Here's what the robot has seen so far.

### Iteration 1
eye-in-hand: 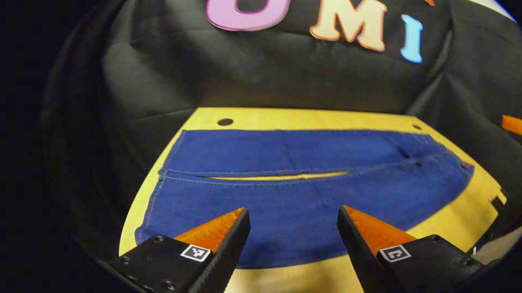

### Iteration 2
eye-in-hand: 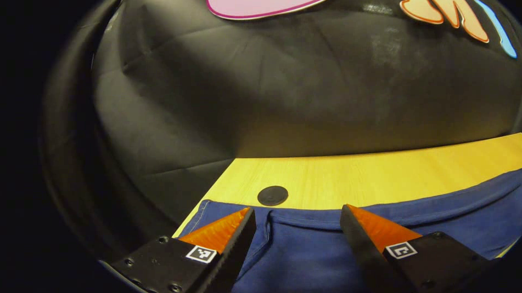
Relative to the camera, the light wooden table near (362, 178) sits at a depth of 28 centimeters.
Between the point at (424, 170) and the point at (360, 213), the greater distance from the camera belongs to the point at (424, 170).
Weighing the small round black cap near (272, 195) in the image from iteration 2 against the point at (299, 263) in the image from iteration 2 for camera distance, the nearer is the point at (299, 263) in the image from iteration 2.
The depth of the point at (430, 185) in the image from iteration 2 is 19 centimeters.
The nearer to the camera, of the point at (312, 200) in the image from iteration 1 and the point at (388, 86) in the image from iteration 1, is the point at (312, 200) in the image from iteration 1.
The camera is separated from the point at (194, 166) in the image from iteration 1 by 34 centimeters.
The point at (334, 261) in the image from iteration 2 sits 14 centimeters from the camera.
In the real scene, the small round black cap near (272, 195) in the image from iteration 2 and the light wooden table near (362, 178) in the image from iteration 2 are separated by 17 centimeters, point to point.
